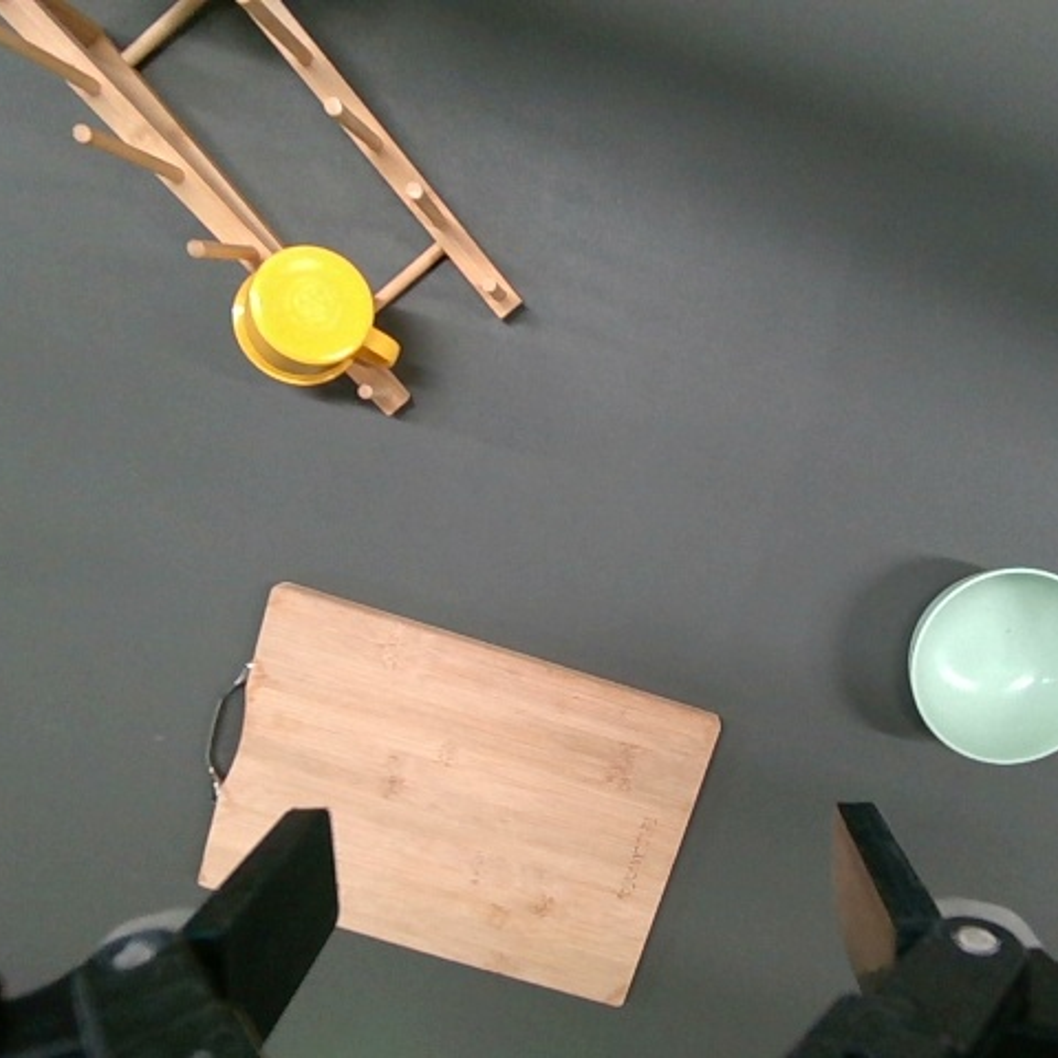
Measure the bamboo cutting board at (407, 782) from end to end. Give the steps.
True span ≈ 32.6 cm
Edges: (242, 733), (673, 862)
Span in the image = sqrt((673 - 242)^2 + (862 - 733)^2) = 450 px
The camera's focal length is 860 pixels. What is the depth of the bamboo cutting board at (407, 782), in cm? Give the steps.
Depth = focal length * true span / span in the image = 860 * 32.6 / 450 = 62.3 cm
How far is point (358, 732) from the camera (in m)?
0.61
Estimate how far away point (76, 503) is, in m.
0.60
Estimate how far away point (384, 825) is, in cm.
62.1
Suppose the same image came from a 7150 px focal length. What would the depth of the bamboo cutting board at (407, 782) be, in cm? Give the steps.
Depth = focal length * true span / span in the image = 7150 * 32.6 / 450 = 518.0 cm
